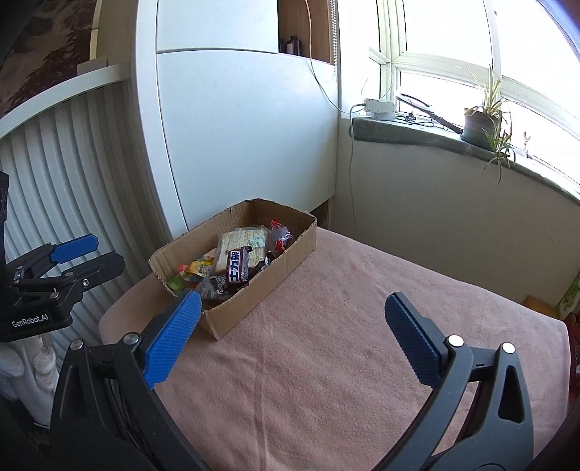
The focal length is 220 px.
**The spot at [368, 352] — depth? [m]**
In this image, the depth of the spot at [368, 352] is roughly 0.24 m.

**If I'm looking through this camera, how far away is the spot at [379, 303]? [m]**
From where the picture was taken, the spot at [379, 303] is about 0.30 m away.

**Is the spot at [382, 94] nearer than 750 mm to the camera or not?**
No

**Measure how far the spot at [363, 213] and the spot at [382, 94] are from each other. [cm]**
As the crow flies, the spot at [363, 213] to the spot at [382, 94] is 90 cm.

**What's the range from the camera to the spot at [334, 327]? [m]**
The spot at [334, 327] is at a depth of 0.27 m.

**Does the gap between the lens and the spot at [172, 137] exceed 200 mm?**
Yes

